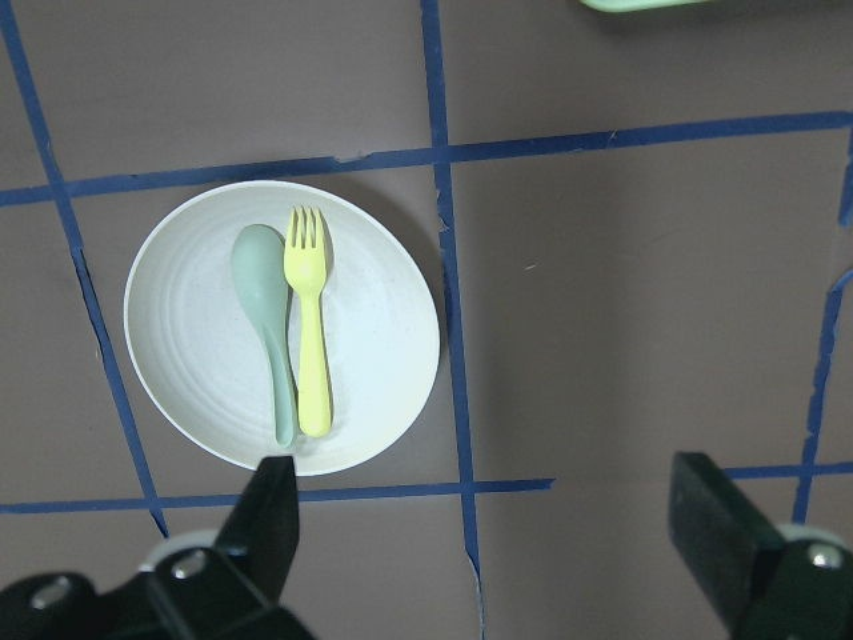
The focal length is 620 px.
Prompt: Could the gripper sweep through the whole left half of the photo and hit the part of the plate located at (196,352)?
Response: Yes.

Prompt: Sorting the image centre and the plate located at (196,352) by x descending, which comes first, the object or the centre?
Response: The centre.

